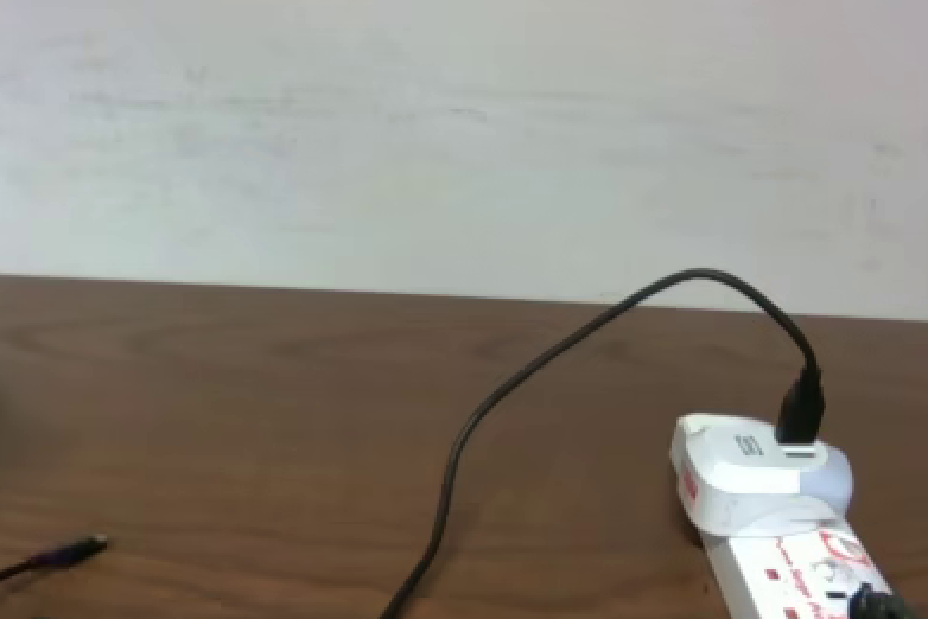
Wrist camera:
End to end, the white plug seen at 763,489 spans about 0.072 m.
Side to side, the width of the white plug seen at 763,489 is about 0.051 m.
